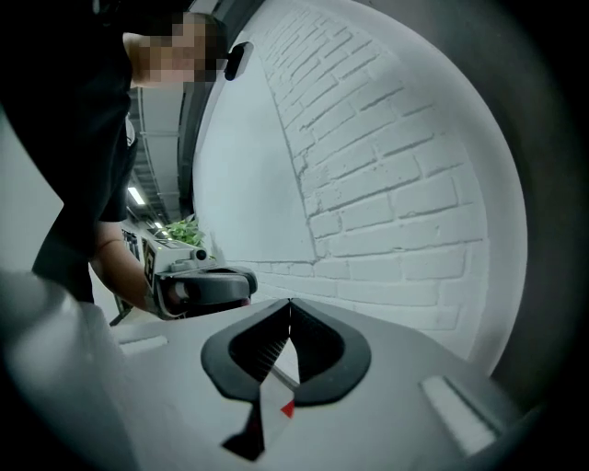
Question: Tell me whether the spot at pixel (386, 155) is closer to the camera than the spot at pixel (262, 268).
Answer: yes

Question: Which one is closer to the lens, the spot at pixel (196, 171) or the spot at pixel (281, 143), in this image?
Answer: the spot at pixel (281, 143)

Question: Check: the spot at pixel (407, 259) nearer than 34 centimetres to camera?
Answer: yes

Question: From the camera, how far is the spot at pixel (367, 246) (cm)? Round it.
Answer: 29 centimetres

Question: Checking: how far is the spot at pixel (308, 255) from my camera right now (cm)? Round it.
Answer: 43 centimetres

